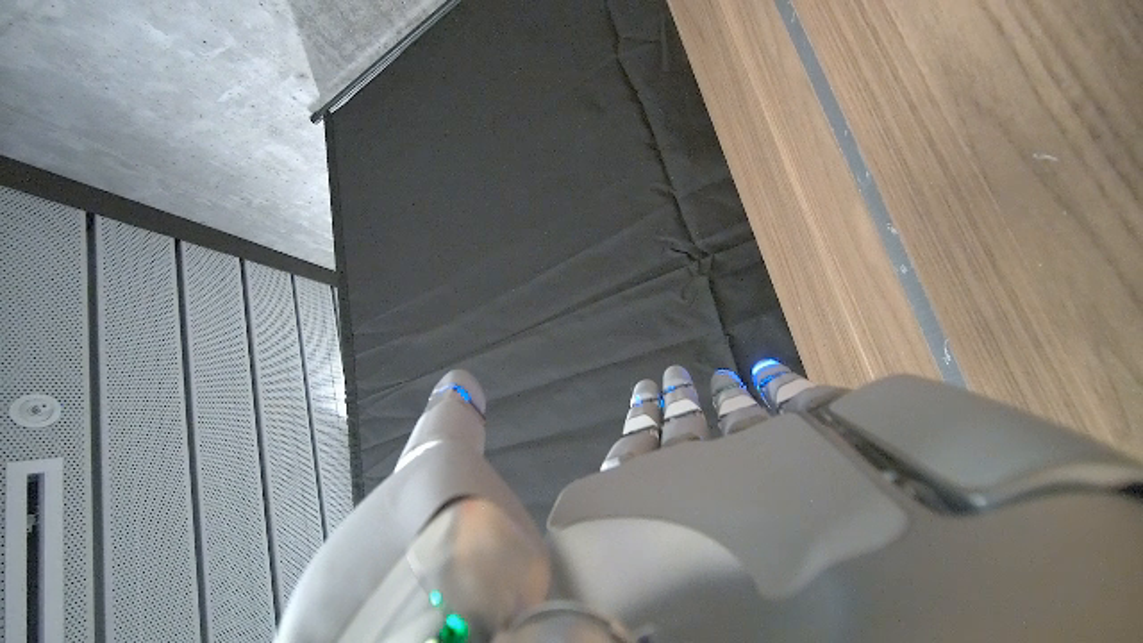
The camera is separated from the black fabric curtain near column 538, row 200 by 0.76m.
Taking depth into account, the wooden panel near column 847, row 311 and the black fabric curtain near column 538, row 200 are 0.57m apart.
